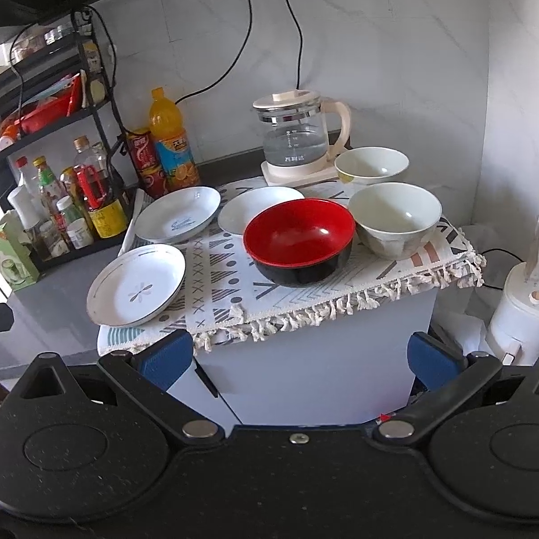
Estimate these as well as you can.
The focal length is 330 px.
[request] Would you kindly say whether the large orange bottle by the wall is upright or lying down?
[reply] Standing upright
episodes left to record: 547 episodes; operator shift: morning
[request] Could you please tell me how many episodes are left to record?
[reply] There are 547 episodes left to record.
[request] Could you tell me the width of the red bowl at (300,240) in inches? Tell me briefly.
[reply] I'd say 6.1 inches.
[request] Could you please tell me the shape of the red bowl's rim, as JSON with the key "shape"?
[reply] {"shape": "round"}
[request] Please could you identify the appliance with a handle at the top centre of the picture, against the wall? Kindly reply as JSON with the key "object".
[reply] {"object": "electric glass kettle"}
